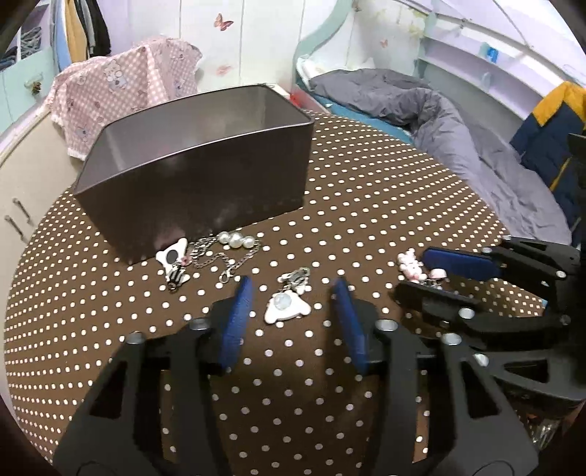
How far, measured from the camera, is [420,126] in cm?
85.3

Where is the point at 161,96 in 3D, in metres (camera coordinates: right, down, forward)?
(-0.463, -0.454, 0.593)

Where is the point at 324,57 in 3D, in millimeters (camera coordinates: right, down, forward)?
(214, -1193, 1259)

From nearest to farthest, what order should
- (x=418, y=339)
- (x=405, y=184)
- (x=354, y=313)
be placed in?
(x=418, y=339), (x=354, y=313), (x=405, y=184)

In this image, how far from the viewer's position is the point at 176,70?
78.0 cm

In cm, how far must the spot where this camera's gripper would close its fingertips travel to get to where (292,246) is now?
2.6

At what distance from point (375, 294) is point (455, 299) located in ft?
0.165

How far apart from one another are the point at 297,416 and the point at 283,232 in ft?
0.369

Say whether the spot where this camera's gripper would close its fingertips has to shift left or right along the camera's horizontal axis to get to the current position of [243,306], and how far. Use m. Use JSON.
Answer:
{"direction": "left", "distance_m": 0.023}

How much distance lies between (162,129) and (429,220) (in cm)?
23.8

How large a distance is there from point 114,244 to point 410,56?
2.233 m

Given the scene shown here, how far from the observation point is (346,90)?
1.041 metres

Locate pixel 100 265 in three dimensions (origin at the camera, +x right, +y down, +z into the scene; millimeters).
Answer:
(-140, 28, 117)

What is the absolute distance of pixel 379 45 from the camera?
1.253 meters

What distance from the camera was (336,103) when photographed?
1.055 meters

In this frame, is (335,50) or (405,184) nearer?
(405,184)

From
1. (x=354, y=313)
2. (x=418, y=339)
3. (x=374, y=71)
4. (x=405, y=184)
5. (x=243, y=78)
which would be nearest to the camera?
(x=418, y=339)

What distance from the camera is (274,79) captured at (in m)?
1.341

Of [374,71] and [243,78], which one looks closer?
[374,71]

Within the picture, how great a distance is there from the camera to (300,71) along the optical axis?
1224 mm

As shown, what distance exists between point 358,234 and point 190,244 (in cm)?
11.4

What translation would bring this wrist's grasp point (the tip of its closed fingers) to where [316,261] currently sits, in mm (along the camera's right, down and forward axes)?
(14, -13, 8)

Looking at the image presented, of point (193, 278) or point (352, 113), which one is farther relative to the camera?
point (352, 113)

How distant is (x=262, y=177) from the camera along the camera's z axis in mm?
128

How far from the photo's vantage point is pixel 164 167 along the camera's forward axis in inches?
3.63

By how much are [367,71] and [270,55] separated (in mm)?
648

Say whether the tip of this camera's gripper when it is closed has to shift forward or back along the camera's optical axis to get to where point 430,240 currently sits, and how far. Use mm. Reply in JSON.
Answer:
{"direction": "forward", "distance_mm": 27}
